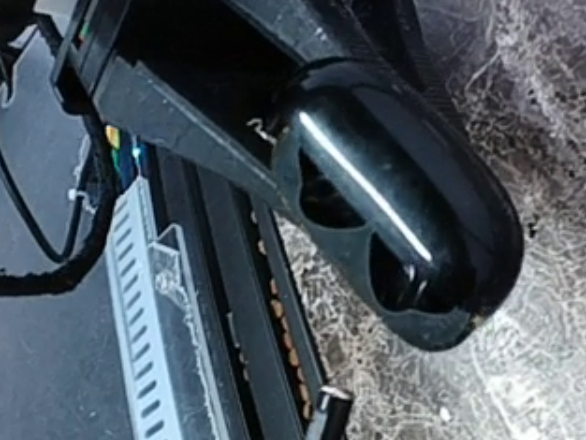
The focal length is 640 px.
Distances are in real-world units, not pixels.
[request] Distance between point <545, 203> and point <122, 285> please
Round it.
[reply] The distance is about 25 cm.
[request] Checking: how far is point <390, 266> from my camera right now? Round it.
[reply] Around 12 cm.
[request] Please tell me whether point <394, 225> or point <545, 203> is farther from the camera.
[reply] Point <545, 203> sits farther back.
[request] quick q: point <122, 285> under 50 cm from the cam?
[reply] Yes.
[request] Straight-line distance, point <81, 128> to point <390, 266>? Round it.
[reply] About 40 cm apart.
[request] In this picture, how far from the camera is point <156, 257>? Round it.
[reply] It's about 34 cm away.
